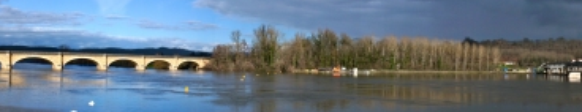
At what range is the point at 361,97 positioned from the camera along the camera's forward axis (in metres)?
47.5

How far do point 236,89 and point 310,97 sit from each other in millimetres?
13713

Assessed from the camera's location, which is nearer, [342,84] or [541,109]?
[541,109]

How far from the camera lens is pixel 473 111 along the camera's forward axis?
3480 cm

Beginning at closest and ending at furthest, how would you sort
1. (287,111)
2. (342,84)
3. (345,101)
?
1. (287,111)
2. (345,101)
3. (342,84)

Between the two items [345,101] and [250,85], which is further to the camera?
[250,85]

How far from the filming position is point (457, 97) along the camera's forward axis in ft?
160

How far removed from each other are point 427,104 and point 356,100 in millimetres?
5900

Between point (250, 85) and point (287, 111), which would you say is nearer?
point (287, 111)

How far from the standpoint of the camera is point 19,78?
8503 cm

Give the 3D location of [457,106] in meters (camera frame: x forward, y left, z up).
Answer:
(38.36, -10.45, -3.17)

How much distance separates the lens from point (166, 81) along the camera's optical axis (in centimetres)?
7963

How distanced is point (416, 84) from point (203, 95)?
114ft

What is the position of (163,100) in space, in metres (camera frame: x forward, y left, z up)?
(43.20, 8.11, -2.92)

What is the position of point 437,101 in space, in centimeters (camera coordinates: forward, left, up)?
(4279, -1017, -319)

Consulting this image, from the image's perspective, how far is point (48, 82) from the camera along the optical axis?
70743mm

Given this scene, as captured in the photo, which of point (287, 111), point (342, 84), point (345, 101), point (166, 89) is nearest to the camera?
point (287, 111)

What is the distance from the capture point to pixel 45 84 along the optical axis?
66.7 meters

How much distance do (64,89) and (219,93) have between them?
14.8 meters

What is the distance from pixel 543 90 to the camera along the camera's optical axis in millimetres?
63629

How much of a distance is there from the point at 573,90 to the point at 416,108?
1456 inches

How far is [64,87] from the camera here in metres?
60.4

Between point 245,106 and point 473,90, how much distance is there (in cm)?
3064
